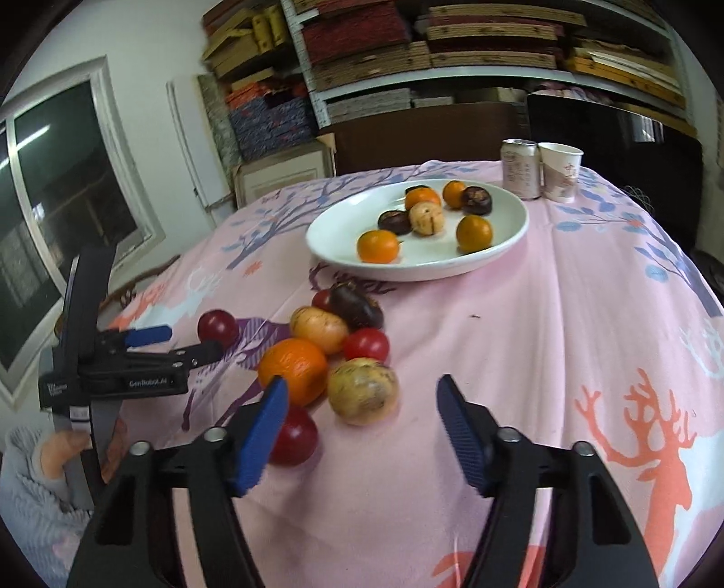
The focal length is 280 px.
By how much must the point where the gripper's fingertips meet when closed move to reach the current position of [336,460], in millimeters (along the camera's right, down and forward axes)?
(-17, 51, 14)

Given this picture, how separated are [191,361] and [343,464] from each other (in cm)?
13.4

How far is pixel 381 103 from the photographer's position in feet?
3.318

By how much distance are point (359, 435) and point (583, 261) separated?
0.856 feet

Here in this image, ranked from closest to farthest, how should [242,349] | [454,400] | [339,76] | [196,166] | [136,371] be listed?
[454,400]
[136,371]
[242,349]
[339,76]
[196,166]

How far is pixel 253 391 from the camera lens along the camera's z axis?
0.199 meters

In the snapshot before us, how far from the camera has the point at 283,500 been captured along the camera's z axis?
0.127m

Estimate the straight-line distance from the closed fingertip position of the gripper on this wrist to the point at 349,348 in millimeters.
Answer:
55

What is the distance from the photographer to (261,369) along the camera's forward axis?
0.530ft

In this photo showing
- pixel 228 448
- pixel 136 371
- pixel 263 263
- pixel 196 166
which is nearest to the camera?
pixel 228 448

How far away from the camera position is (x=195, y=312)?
1.032 feet

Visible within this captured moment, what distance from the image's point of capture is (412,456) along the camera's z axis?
5.36 inches

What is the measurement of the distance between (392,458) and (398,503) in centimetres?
2.7

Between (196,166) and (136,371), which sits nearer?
(136,371)

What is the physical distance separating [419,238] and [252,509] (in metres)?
0.298

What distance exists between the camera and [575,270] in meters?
0.208

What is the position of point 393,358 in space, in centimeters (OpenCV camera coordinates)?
(2.1, 3.5, 19.4)

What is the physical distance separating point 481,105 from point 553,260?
3.342 feet

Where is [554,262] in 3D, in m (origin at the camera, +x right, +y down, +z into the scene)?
(0.189, -0.046, 0.228)

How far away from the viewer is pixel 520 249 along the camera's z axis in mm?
258

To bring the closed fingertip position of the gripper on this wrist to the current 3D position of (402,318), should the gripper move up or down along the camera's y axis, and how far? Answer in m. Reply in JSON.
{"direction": "up", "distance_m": 0.028}

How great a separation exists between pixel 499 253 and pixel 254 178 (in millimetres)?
1487

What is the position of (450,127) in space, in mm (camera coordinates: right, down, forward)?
(359, -753, 939)

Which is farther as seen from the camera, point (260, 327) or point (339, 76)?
point (339, 76)

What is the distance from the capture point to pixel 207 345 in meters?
0.200

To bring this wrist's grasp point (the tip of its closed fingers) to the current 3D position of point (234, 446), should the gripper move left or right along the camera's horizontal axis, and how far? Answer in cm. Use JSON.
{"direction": "left", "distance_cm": 4.0}

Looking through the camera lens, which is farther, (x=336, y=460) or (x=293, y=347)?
(x=293, y=347)
